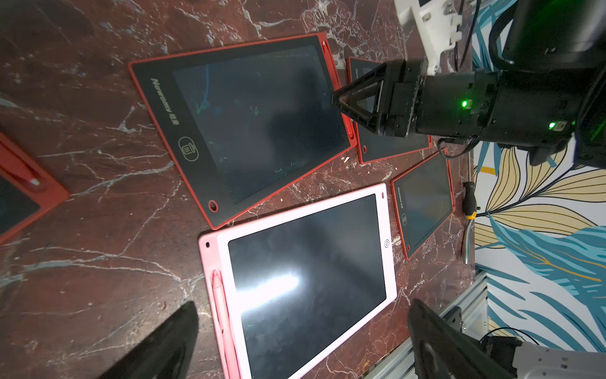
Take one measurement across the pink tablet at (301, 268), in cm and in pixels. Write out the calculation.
Physical size: about 19.1 cm
Edges: (285, 210), (326, 356)
Size in pixels = sqrt((326 - 285)^2 + (356 - 210)^2) = 152 px
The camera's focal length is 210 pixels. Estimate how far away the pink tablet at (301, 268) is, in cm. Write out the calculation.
Distance = focal length * physical size / size in pixels = 210 * 19.1 / 152 = 26.4 cm
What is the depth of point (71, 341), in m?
0.149
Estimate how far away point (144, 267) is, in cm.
17.2
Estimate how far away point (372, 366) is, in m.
0.339
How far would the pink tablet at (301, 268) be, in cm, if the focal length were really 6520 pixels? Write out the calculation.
Distance = focal length * physical size / size in pixels = 6520 * 19.1 / 152 = 819.3 cm
